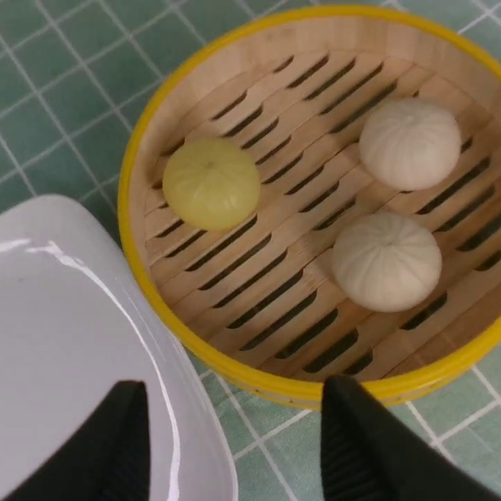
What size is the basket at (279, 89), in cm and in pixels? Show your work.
True size ~ 22.2 cm
Edge pixels: (184, 344), (496, 63)
Size in the image = sqrt((496 - 184)**2 + (344 - 63)**2) = 420 px
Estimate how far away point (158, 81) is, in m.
0.449
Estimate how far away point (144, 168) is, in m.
0.366
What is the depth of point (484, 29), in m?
0.419
